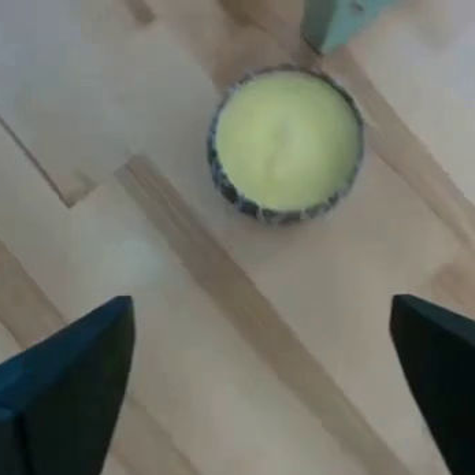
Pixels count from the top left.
To point right at the yellow candle tin seen at (x=285, y=144), I need to shift 0.4 inches to the right and 1.2 inches up.
In the pointing direction, the distance still to close between the jaws and the yellow candle tin seen at (x=285, y=144) is 3.2 inches.
